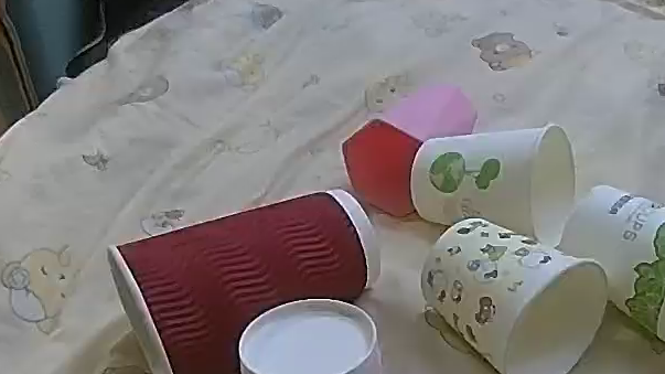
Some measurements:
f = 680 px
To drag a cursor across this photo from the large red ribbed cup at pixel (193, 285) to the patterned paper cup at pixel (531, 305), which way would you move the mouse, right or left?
right
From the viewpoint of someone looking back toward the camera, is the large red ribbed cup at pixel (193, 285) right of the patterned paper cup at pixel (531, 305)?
yes
